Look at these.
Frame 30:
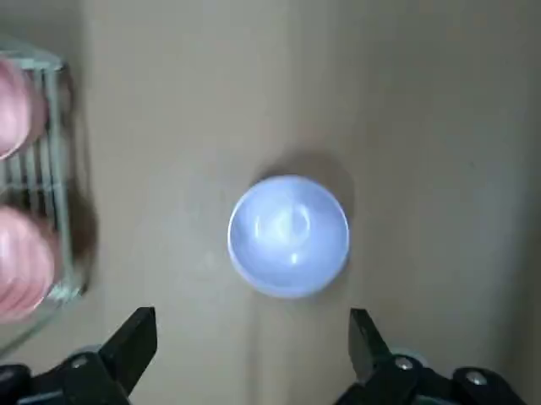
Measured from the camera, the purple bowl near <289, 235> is 0.42 m away.
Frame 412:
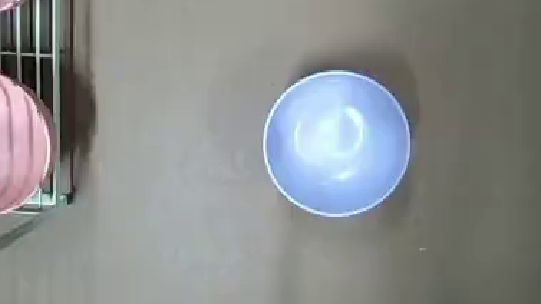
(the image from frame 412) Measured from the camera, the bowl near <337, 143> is 0.55 m away.
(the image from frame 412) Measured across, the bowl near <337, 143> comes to 0.14 m.
